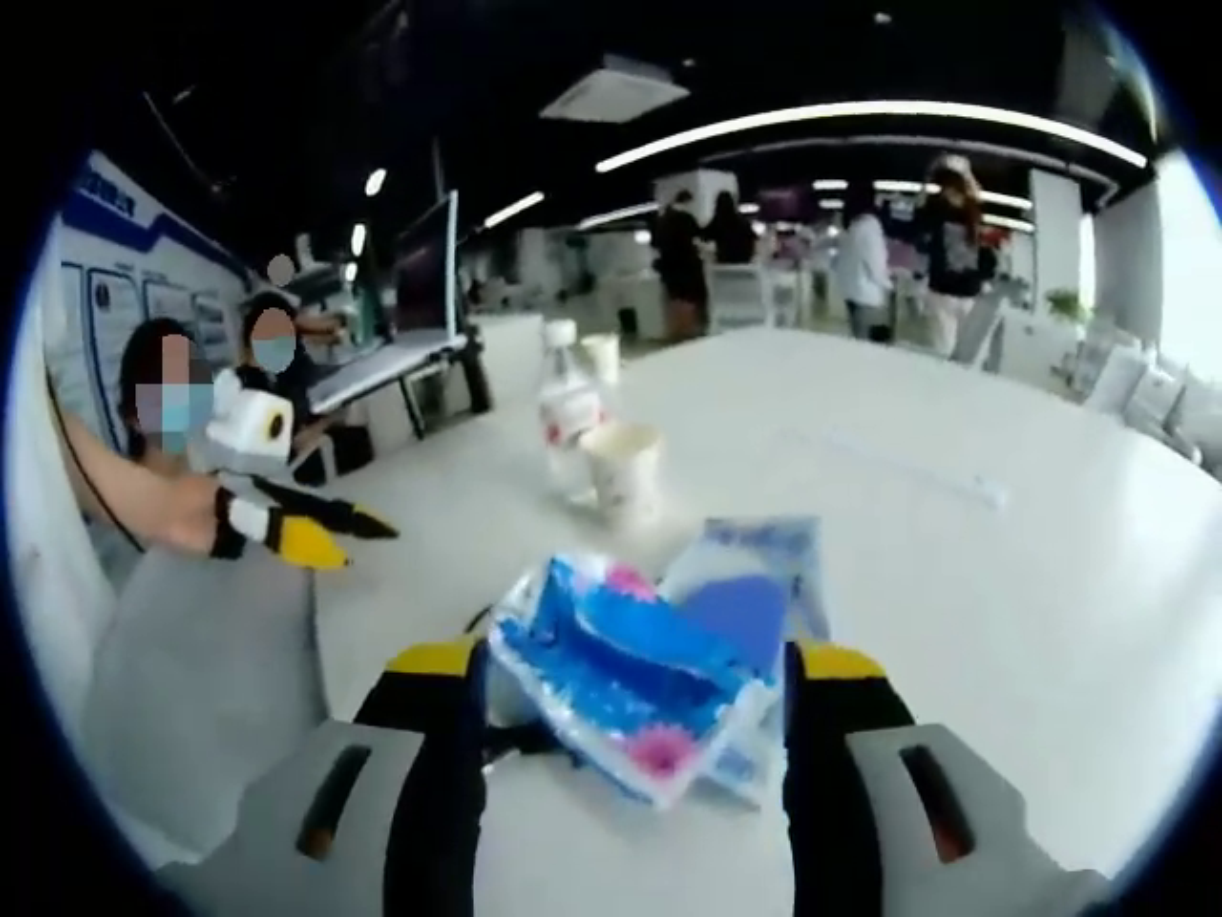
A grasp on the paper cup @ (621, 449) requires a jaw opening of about 5.6 centimeters.
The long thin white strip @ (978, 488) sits 32.8 centimeters from the camera.
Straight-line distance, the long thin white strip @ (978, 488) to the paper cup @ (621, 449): 39.9 centimeters.
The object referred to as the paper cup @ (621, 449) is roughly 9.8 centimeters long.
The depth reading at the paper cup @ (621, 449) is 34.8 centimeters.
